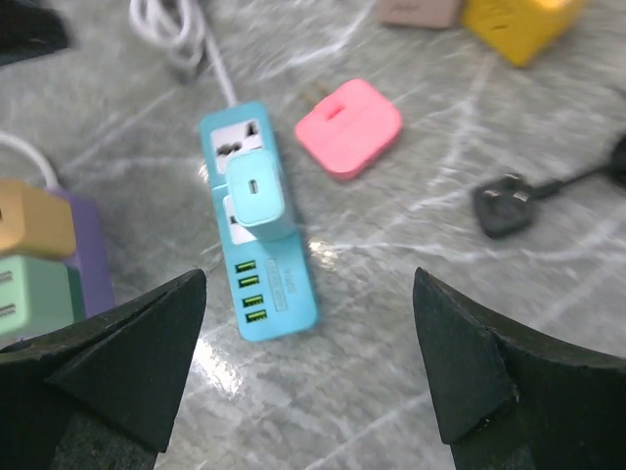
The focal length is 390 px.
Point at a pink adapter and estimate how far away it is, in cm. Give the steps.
Position in the image: (355, 122)
Edges: (316, 159), (383, 97)
Span in the image = √((383 − 316)² + (159 − 97)²) = 91 px
Real span ≈ 6.6 cm
Distance from the camera = focal length × real span ÷ span in the image = 390 × 6.6 ÷ 91 = 28.3 cm
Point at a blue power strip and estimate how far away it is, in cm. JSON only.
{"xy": [275, 304], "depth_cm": 23.3}
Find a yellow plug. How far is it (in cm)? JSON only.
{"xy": [518, 28], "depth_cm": 26.2}
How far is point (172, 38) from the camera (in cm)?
29.2
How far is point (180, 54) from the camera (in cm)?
30.3
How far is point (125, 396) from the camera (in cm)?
9.2
